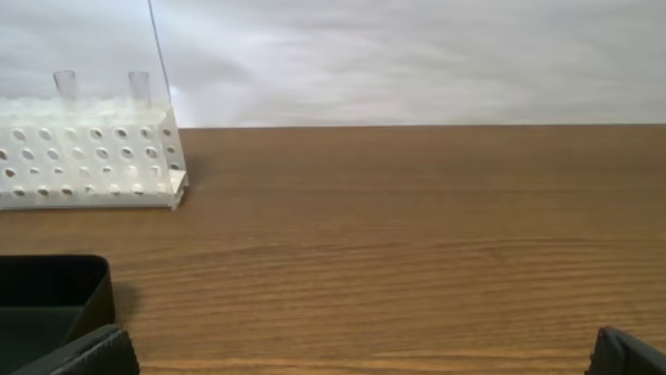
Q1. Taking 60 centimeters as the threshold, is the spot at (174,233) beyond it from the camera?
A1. no

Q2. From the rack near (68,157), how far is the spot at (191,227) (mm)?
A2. They're about 129 millimeters apart.

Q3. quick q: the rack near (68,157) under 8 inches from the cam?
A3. no

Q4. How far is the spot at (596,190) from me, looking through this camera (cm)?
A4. I'd say 47.5 centimeters.

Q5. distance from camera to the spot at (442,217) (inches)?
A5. The camera is 17.3 inches from the spot at (442,217).

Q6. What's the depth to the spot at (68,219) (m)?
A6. That's 0.455 meters.

